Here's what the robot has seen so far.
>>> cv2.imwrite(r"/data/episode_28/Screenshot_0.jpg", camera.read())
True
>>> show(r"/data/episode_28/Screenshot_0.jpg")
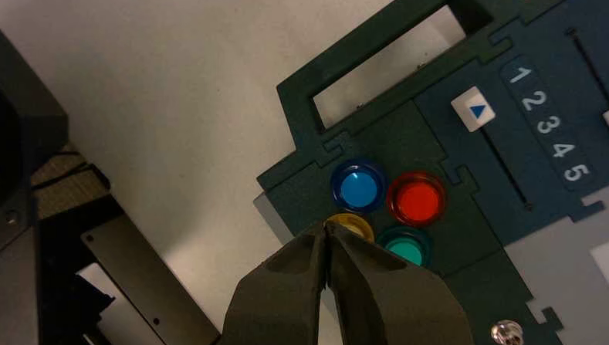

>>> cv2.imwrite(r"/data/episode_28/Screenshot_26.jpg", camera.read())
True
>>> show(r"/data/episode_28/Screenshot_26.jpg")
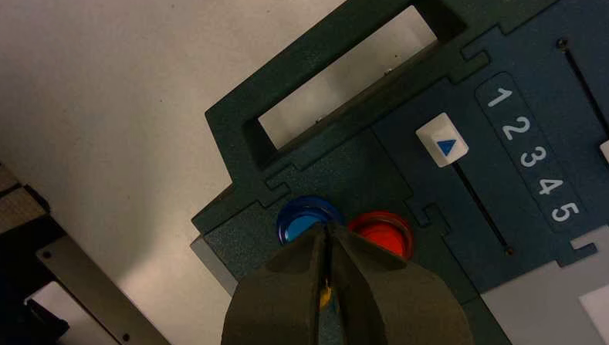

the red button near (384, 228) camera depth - 0.147 m
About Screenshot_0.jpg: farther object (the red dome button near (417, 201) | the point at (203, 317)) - the point at (203, 317)
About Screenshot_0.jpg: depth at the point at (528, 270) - 0.183 m
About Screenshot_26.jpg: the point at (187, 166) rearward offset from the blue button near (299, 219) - 0.102 m
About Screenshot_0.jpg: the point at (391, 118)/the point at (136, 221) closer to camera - the point at (391, 118)
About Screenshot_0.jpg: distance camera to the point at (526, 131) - 0.168 m
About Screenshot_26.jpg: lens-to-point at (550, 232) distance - 0.144 m
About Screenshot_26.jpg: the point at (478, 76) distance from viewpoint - 0.130 m
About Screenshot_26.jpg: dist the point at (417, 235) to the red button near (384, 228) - 0.018 m
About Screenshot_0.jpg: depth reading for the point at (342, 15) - 0.250 m
